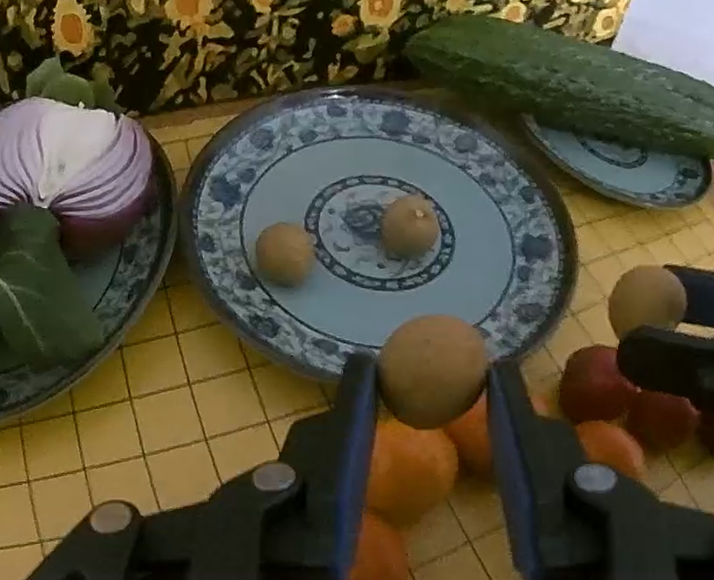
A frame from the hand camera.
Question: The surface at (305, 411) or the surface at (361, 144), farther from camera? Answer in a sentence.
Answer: It would be the surface at (361, 144).

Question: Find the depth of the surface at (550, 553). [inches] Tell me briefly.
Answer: 2.7 inches.

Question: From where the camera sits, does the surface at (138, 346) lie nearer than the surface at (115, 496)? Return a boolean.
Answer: False

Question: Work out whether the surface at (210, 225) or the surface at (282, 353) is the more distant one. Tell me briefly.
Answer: The surface at (210, 225).

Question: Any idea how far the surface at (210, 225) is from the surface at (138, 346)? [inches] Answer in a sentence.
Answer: I'd say 2.3 inches.

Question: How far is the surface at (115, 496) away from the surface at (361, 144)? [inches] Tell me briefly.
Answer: Approximately 7.9 inches.

